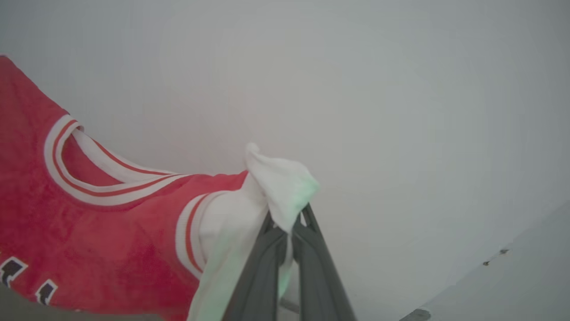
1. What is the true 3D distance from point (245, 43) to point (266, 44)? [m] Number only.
0.031
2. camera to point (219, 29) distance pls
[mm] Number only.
324
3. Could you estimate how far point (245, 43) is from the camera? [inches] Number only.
12.9
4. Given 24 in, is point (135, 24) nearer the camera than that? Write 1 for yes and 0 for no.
1
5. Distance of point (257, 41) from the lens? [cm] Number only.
32.6
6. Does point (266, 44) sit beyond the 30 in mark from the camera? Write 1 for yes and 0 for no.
0
